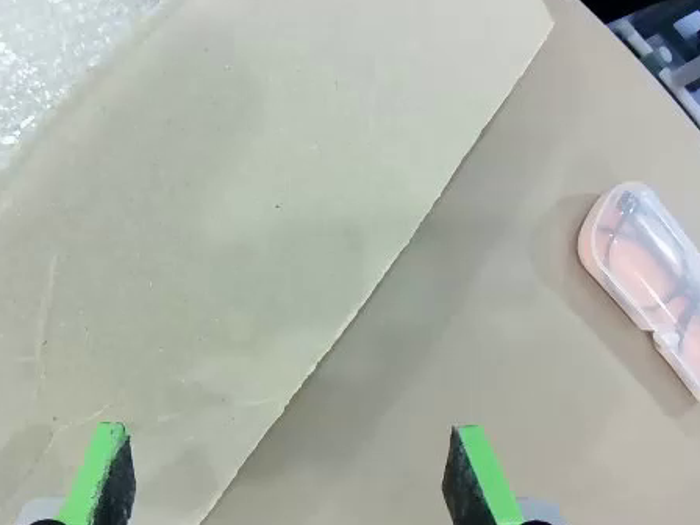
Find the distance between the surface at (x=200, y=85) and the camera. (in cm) 16.4 centimetres
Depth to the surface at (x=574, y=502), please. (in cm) 27.3 centimetres
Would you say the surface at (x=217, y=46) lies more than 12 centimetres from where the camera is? yes
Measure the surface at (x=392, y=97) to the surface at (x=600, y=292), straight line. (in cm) 16.3 centimetres
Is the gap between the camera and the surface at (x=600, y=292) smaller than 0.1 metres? no
